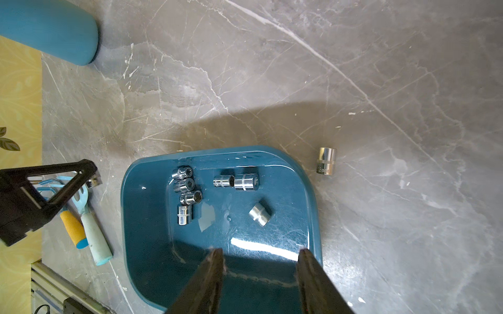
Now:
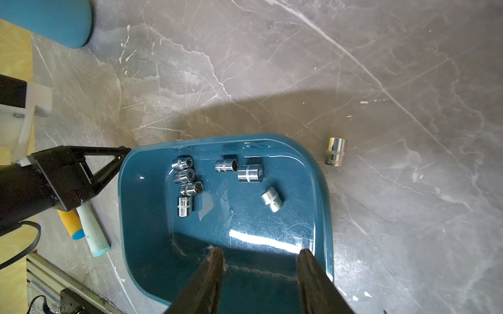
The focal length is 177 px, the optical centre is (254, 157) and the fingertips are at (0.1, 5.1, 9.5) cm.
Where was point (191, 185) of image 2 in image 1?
[190, 194]
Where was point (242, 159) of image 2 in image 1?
[239, 169]
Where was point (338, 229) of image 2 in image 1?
[332, 236]
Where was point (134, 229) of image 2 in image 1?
[135, 238]
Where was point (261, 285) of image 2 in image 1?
[259, 292]
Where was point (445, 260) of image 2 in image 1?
[434, 265]
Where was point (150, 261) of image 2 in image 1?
[151, 269]
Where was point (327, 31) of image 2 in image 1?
[316, 48]
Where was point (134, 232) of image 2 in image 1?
[136, 240]
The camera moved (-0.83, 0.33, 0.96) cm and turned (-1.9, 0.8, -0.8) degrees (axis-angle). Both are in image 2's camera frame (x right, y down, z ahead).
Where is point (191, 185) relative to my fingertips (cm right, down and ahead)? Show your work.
In image 1: (190, 194)
Lens distortion: small
Without the rotation = (190, 194) rotated by (1.9, -0.8, 0.8) degrees = (187, 187)
Shift in x = 187 - 191 = -4 px, too small to triangulate
Depth by eye ~ 23.8 cm
Right of the camera ~ -8.5 cm
Down from the camera ~ 3.5 cm
From the fingertips = (right, down, depth) - fingertips = (-8.5, 3.5, 23.8) - (0.1, 5.1, 9.5) = (-8.6, -1.6, 14.3) cm
Between the fingers? no
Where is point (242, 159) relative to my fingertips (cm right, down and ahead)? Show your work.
In image 1: (239, 169)
Lens distortion: small
Without the rotation = (239, 169) rotated by (1.9, -0.8, 0.8) degrees = (236, 163)
Shift in x = 236 - 242 = -6 px, too small to triangulate
Depth by eye ~ 22.3 cm
Right of the camera = (x - centre x) * depth / focal length = (242 - 254) * 22.3 / 177 = -1.5 cm
Down from the camera = (y - centre y) * depth / focal length = (159 - 157) * 22.3 / 177 = 0.3 cm
From the fingertips = (right, down, depth) - fingertips = (-1.5, 0.3, 22.3) - (0.1, 5.1, 9.5) = (-1.6, -4.8, 12.8) cm
Between the fingers? no
